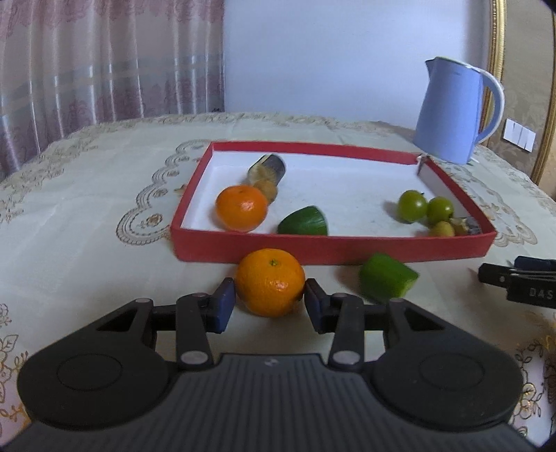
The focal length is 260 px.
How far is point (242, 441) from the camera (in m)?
0.035
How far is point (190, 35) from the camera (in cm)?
92.0
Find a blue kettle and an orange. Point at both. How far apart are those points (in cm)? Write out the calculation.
Blue kettle: at (447, 130), depth ~ 43.2 cm
Orange: at (269, 276), depth ~ 13.1 cm
Gap in the image plane ~ 43.1 cm
Depth gap = 43.2 - 13.1 = 30.1 cm
Total distance = sqrt(gap in the image plane**2 + depth gap**2) = sqrt(43.1**2 + 30.1**2) = 52.6 cm
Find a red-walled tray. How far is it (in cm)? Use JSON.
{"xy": [358, 184], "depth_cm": 31.1}
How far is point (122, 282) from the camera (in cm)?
17.1
